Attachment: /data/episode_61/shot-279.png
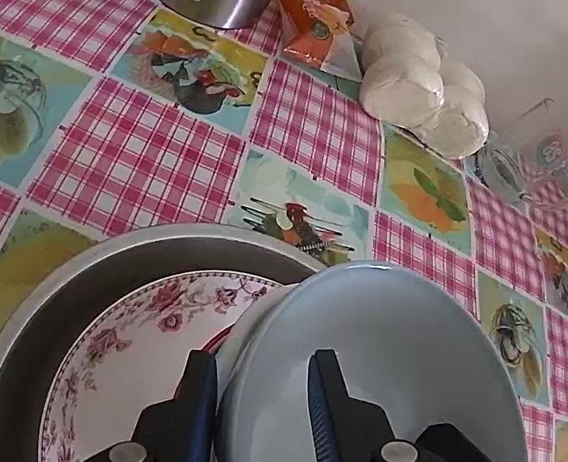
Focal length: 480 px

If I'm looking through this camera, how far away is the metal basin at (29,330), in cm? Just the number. 16.9
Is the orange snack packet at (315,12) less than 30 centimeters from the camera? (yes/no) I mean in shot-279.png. no
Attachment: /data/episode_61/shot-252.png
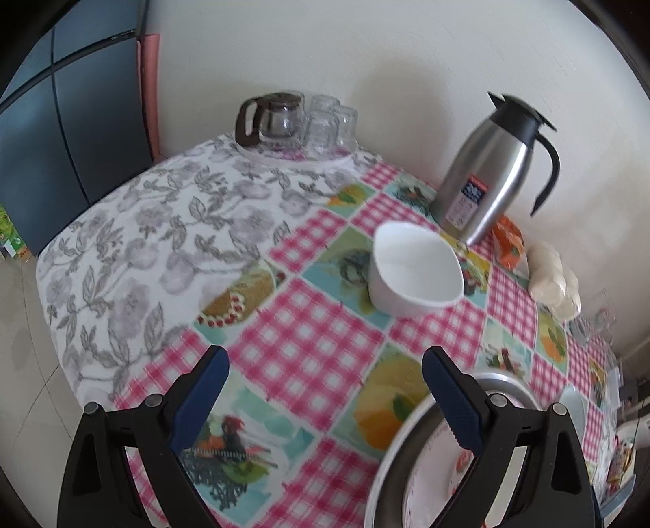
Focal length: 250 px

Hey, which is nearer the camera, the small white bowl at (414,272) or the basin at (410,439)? basin
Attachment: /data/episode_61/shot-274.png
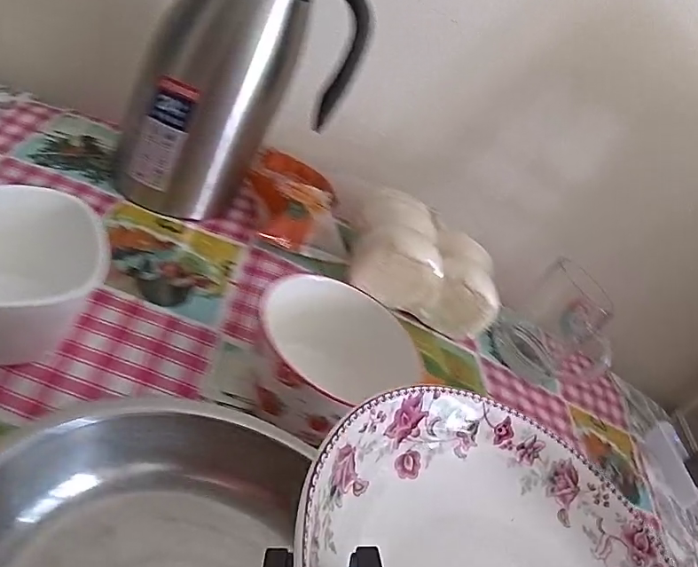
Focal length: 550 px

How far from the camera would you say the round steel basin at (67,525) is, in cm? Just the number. 18.1
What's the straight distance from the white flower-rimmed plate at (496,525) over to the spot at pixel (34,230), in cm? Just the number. 30.8
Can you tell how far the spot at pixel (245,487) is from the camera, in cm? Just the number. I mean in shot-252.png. 14.8
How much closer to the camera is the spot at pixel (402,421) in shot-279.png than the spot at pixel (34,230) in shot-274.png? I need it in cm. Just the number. 15.5
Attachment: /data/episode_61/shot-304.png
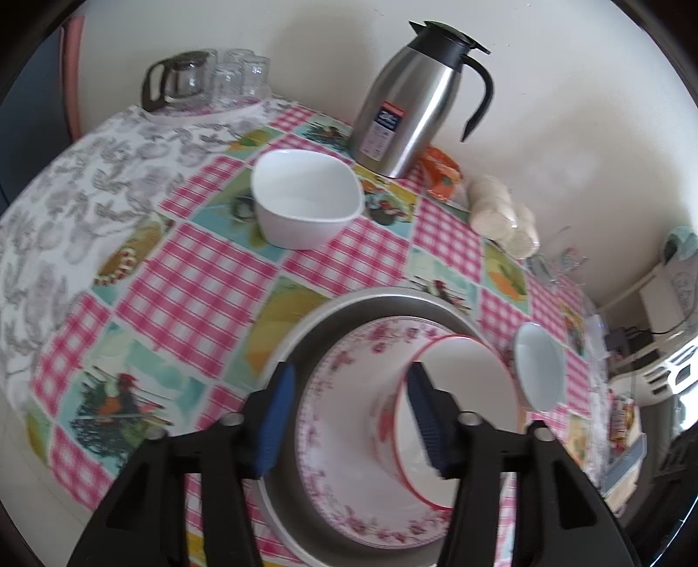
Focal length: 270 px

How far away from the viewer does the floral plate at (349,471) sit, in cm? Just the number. 15.9
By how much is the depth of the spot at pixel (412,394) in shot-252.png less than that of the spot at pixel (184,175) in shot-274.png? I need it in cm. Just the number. 20.8
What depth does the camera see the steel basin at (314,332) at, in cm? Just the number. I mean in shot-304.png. 17.0
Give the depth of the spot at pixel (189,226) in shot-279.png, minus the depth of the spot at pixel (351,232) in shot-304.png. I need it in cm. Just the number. -8.4
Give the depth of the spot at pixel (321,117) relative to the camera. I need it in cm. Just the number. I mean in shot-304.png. 43.3
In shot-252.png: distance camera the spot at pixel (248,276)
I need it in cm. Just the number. 27.4
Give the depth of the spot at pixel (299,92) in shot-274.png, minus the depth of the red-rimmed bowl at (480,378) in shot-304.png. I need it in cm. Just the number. 38.5
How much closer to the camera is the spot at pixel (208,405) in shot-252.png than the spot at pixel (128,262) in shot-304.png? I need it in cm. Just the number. 11.5
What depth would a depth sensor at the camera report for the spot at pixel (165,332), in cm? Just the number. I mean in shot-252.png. 21.6
